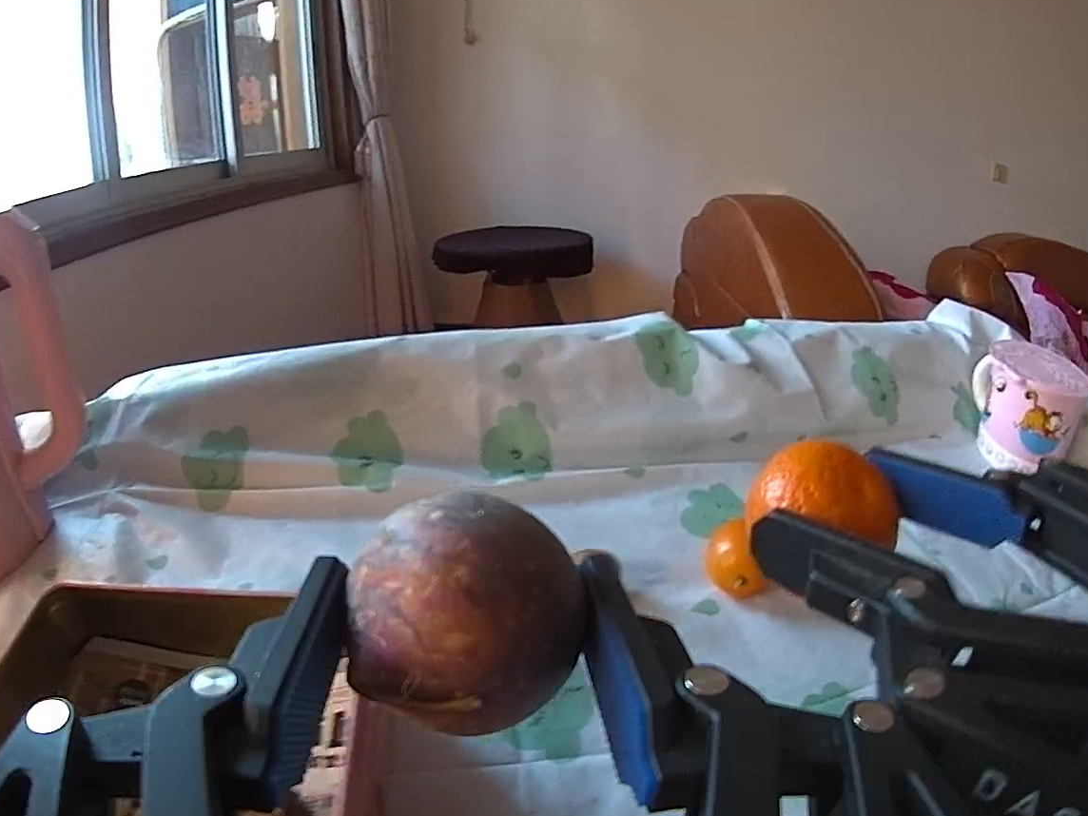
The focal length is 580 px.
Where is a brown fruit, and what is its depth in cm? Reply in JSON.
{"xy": [464, 598], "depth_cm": 9.1}
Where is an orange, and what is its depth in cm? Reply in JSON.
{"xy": [818, 478], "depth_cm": 12.6}
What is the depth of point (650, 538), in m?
0.29
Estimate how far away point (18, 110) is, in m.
0.86
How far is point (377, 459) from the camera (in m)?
0.35
